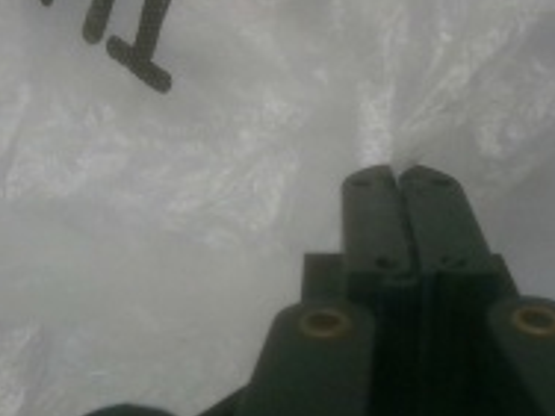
Along the viewing direction, how far away is the surface at (521,390)? Give it in cm. No need to be exact.
6
What distance is the surface at (317,199) from the camera at? Give it in cm. No need to be exact.
15
Which has more distance from the camera: the surface at (435,302) or the surface at (432,190)?
surface at (432,190)
What distance separates the surface at (521,390) from the surface at (432,190)? Give it in cm. No need to be exact.
4
Estimate how far the surface at (506,216) lies from the surface at (467,370) in the physical scene. Give it in cm. No need to be exact.
6
how far away is the surface at (467,370) from the camera in this shot
Give it in cm. No need to be exact.
8
Work out how far the surface at (506,216) is from the camera's viewpoint. Give it in cm. No need to be exact.
13
